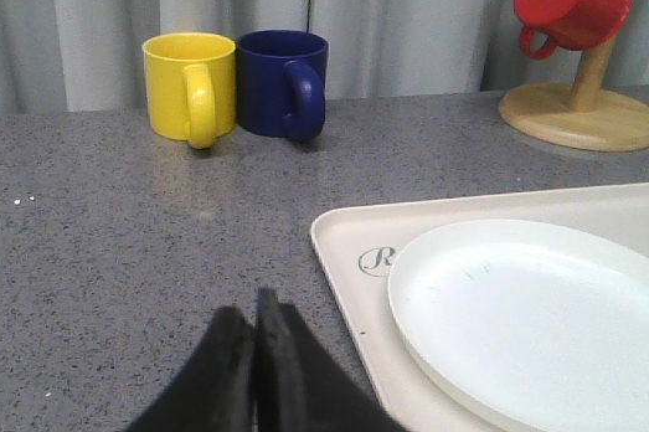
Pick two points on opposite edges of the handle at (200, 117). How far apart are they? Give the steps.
Physical span: about 7.3 cm
Endpoints: (199, 64), (201, 148)
Span in the image = sqrt((201 - 199)^2 + (148 - 64)^2) = 84 px
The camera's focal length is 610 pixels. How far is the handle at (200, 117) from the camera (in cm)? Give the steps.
Distance from the camera = focal length * physical span / span in the image = 610 * 7.3 / 84 = 53.0 cm
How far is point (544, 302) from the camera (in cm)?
38.1
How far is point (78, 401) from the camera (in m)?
0.318
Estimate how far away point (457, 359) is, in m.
0.340
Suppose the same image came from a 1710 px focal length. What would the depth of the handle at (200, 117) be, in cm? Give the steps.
Distance from the camera = focal length * physical span / span in the image = 1710 * 7.3 / 84 = 148.6 cm
